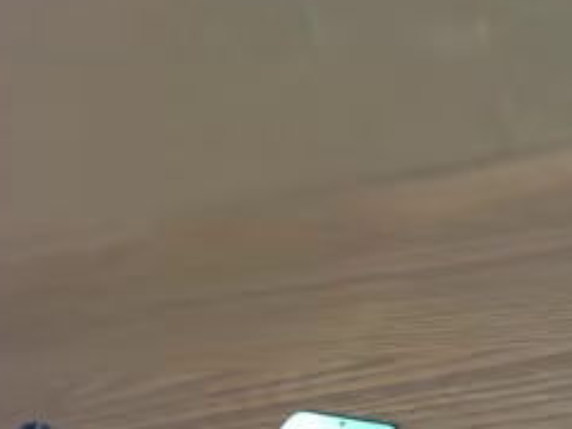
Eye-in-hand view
Is the spot at (250,63) or is the spot at (34,68) the farther one from the camera?
=> spot at (34,68)
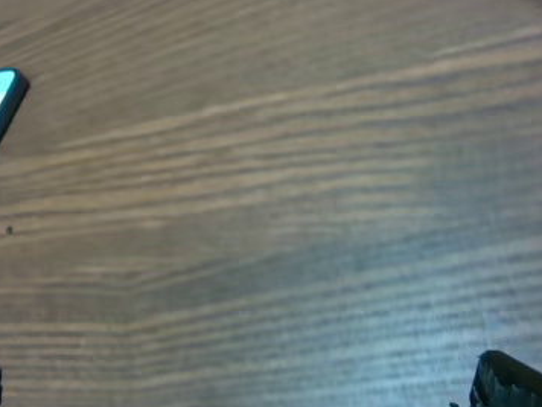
Is the spot at (419,354) or is the spot at (104,9) the farther one from the camera?
=> spot at (104,9)
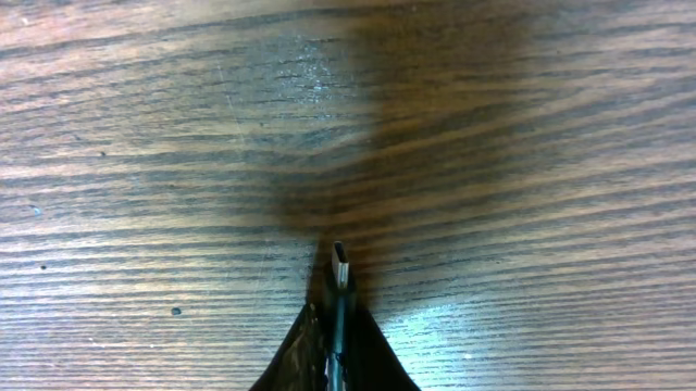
Is the spot at (252,93) or is the spot at (388,300) the farther one from the camera?
=> spot at (388,300)
